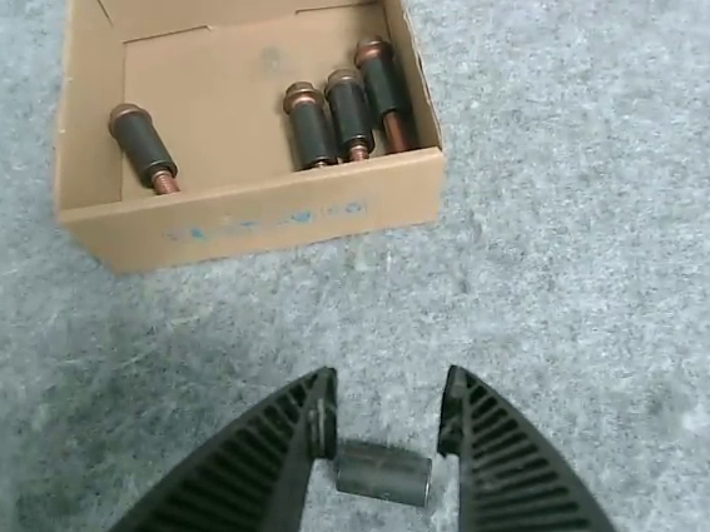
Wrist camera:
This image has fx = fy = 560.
Looking through the camera, the cardboard box @ (249,215) is about 23.5cm away.
Measured from the camera, the desk @ (612,228) is 25.5cm away.
In this image, the depth of the spot at pixel (55,38) is roughly 33.7cm.
The depth of the dark sleeve @ (385,473) is 20.5cm.
Measured in 3D, the distance from the desk @ (612,228) to the spot at pixel (175,139) is 21.8cm.
Along the camera's viewing axis, the spot at pixel (496,137) is 28.2cm out.
